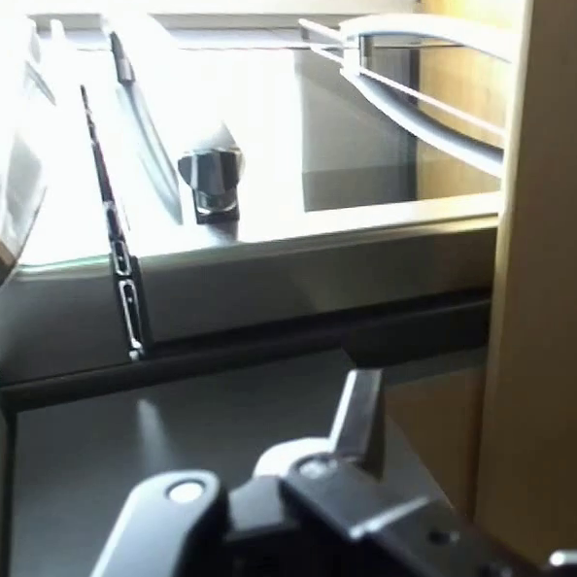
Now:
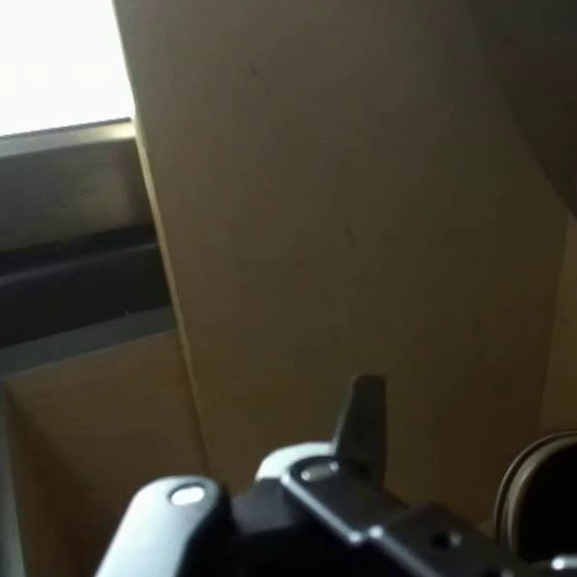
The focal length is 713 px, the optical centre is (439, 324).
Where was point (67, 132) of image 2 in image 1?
[443, 222]
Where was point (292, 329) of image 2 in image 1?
[569, 371]
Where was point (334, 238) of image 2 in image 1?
out of view
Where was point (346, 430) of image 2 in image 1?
on the gripper
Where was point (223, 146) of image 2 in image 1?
[561, 236]
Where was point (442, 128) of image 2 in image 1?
out of view
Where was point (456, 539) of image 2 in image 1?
on the gripper
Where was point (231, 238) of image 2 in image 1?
[550, 300]
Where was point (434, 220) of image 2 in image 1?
out of view
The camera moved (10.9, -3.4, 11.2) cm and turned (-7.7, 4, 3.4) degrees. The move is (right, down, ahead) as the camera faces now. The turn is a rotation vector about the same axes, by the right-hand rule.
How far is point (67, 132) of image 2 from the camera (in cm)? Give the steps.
Same point in image 1: (443, 222)
Lens distortion: small
Corrected for the turn = (443, 222) rotated by (7.7, -4, -3.4) degrees = (383, 123)
Shift in x = 383 - 67 = 316 px
Pixels from centre = 383 - 439 = -56 px
Depth = (focal length · move right - pixels from centre · move ahead) / shift = (713 · 10.9 - (-56) · 11.2) / 316 = (7771.7 - (-627.2)) / 316 = 8398.9 / 316 = 26.6 cm
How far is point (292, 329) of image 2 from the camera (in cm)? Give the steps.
Same point in image 1: (569, 371)
Lens distortion: small
Corrected for the turn = (569, 371) rotated by (7.7, -4, -3.4) degrees = (518, 269)
Shift in x = 518 - 292 = 226 px
Pixels from centre = 518 - 439 = 79 px
Depth = (focal length · move right - pixels from centre · move ahead) / shift = (713 · 10.9 - 79 · 11.2) / 226 = (7771.7 - 884.8) / 226 = 6886.9 / 226 = 30.5 cm
